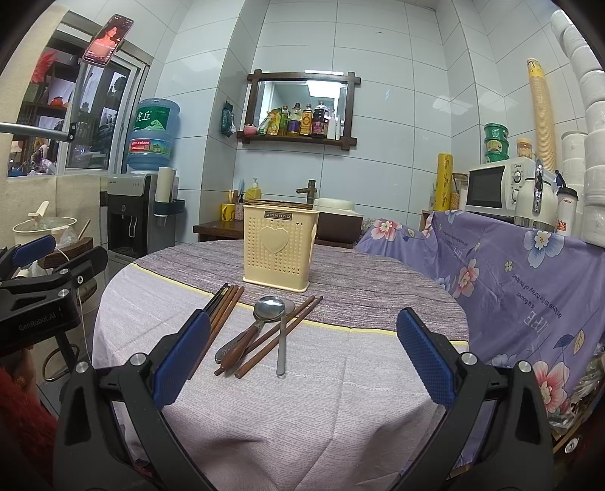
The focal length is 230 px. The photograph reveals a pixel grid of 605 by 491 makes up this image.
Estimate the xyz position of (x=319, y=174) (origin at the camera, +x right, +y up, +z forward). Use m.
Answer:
(0.101, 0.441, 1.433)

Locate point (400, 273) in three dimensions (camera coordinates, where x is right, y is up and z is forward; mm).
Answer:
(267, -83, 599)

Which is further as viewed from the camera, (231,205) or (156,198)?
(231,205)

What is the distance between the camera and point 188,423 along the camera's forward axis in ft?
0.429

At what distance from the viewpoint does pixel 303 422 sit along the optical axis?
154 mm

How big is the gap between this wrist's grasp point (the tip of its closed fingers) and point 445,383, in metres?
0.086

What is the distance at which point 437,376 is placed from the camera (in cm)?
6.4

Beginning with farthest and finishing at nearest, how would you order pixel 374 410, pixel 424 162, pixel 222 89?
pixel 424 162 > pixel 222 89 > pixel 374 410

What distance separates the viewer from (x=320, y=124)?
125.7 cm

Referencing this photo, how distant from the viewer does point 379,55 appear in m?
1.204

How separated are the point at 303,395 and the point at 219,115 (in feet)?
4.521

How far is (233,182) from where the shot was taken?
1501mm

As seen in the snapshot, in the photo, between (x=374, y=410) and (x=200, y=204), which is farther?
(x=200, y=204)

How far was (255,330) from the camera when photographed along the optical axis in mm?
278

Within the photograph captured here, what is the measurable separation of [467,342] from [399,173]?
1.306 m

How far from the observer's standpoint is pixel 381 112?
1305mm

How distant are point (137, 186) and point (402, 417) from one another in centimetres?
119.2

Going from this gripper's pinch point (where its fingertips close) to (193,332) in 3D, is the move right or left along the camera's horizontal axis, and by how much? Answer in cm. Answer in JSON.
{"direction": "left", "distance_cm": 4.8}

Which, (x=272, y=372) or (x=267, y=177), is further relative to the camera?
(x=267, y=177)

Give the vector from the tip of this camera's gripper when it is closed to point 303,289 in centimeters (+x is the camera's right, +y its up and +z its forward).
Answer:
(-0.2, -5.2, 31.9)

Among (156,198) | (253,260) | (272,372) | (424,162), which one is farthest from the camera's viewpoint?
(424,162)

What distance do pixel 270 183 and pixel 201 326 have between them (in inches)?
57.36

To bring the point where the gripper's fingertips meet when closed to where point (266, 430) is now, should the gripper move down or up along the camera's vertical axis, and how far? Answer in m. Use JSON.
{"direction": "down", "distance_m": 0.114}

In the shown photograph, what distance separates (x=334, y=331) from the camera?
0.315 m

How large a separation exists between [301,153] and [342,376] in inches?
55.31

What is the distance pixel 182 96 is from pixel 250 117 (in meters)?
0.500

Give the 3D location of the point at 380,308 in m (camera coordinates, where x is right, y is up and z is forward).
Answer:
(0.140, -0.117, 0.395)
